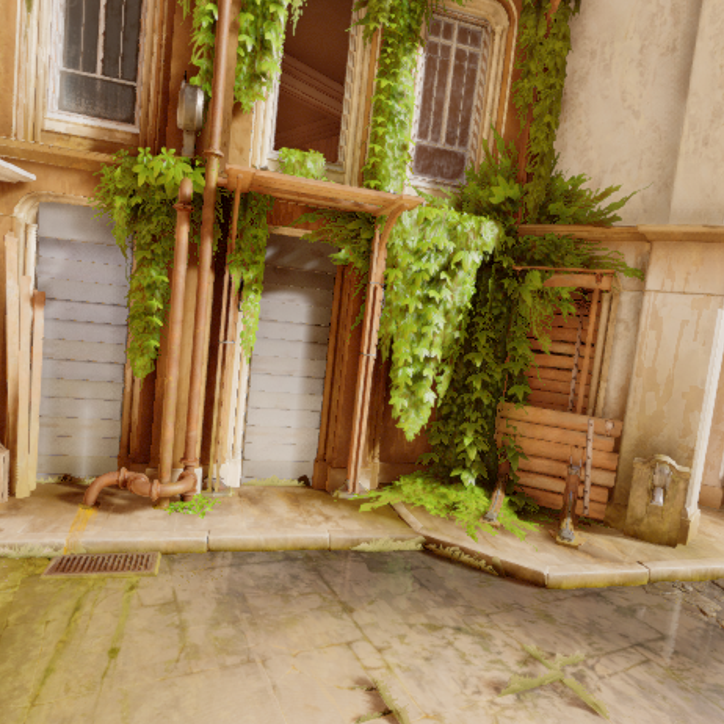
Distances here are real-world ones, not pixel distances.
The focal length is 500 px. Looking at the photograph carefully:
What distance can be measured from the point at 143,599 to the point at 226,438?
2.91 meters

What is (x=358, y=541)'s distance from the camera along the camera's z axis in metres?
6.40

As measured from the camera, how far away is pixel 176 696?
3666mm

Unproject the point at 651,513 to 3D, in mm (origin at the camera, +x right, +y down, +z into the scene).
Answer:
(4139, 2176, 7342)

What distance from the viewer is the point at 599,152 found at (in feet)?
26.2

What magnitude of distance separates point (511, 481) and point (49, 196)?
8037 mm

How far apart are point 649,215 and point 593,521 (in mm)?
4755

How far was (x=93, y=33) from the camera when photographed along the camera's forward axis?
682 cm

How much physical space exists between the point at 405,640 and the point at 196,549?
2.64 metres

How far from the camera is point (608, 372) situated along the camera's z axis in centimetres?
791

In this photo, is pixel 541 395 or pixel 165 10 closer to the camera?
pixel 165 10

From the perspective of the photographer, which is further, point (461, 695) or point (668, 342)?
point (668, 342)

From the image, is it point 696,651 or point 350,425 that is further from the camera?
point 350,425

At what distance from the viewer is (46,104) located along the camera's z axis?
6579 mm

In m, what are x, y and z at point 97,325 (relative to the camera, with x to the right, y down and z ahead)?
(-3.76, -0.52, 6.99)

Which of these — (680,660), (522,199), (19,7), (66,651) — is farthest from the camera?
(522,199)

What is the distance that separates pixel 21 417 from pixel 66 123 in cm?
400

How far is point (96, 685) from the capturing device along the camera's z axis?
3.67 m

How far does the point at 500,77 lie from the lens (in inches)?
324

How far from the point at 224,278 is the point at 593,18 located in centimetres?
699

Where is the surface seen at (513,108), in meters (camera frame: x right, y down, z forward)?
(2.44, -4.10, 8.25)

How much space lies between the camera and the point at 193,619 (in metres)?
4.59

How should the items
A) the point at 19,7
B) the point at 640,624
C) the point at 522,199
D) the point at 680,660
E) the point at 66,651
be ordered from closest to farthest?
the point at 66,651, the point at 680,660, the point at 640,624, the point at 19,7, the point at 522,199
